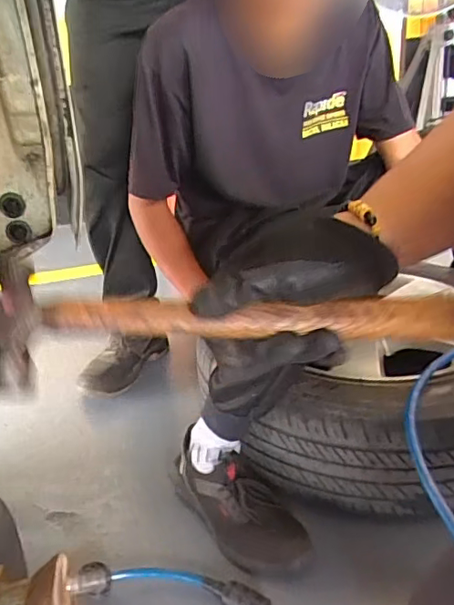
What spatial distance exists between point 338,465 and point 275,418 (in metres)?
0.11

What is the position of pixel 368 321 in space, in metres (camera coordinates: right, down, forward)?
(0.098, 0.013, 0.385)

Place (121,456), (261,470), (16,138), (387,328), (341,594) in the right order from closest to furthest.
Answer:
(387,328) < (16,138) < (341,594) < (261,470) < (121,456)

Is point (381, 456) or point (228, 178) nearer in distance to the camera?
point (381, 456)

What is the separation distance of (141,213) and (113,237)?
263 mm

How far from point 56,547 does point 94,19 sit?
0.87 meters

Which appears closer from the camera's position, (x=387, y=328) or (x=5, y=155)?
(x=387, y=328)

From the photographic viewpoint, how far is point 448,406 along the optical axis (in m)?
0.77

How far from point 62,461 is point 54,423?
0.367 feet

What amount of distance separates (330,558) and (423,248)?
1.754 ft

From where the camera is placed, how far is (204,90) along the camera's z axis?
83.6 centimetres

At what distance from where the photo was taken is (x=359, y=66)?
0.94 metres

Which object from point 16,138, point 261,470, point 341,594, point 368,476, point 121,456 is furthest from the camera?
point 121,456

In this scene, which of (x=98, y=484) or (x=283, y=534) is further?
(x=98, y=484)

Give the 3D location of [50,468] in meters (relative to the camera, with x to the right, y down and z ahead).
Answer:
(-0.329, 0.311, 0.977)

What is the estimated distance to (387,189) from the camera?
394 mm

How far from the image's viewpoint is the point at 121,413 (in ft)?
3.73

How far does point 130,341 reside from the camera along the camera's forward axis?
1.25 metres

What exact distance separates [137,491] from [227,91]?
2.260ft

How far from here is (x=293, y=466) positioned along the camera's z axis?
0.84 m

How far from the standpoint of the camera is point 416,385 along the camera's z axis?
0.77 m

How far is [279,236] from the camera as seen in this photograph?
0.37 m

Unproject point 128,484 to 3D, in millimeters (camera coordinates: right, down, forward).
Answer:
(-178, 331, 961)
